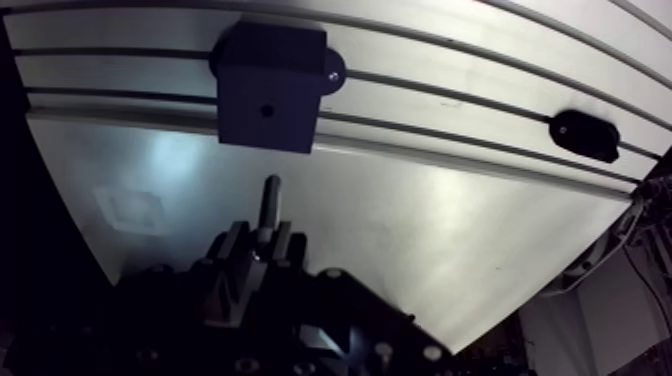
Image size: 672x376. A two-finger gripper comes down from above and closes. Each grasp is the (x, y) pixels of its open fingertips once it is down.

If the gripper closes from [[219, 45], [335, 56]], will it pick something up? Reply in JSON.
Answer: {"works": true}

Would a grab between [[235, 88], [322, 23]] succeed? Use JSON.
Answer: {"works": false, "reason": "finger_hits_object"}

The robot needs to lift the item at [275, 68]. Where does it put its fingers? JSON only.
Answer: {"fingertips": [[218, 52], [334, 64]]}

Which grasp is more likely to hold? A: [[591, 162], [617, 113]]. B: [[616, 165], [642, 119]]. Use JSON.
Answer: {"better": "A", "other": "misses"}

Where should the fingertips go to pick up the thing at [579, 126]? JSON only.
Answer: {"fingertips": [[575, 163], [605, 108]]}

